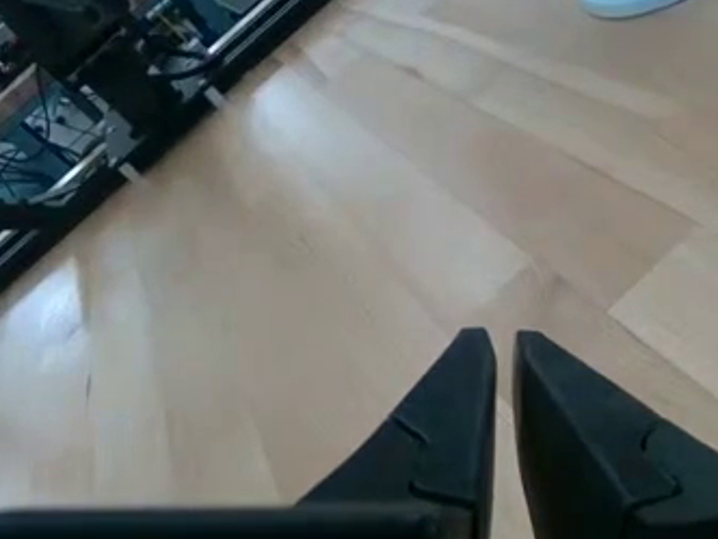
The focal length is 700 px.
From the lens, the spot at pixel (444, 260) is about 31.7 cm away.
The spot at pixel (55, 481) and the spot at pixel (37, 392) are 11.2 cm apart.
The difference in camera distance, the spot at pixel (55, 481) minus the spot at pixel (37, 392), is -9.4 cm.
